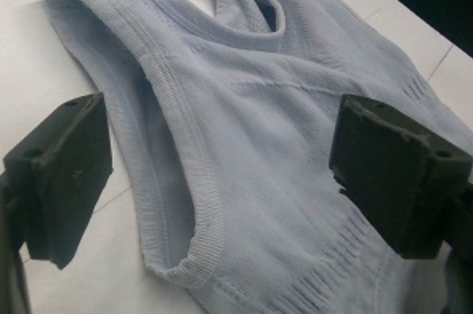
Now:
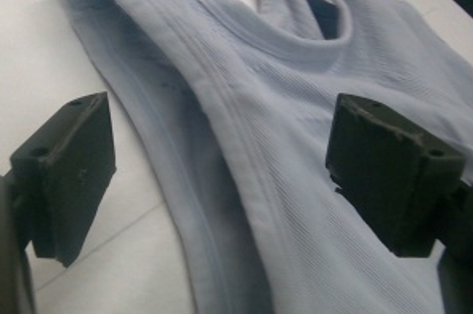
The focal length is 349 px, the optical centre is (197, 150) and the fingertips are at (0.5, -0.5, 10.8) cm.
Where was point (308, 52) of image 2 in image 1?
[245, 41]
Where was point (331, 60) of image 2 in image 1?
[269, 48]
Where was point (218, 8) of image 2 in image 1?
[167, 4]
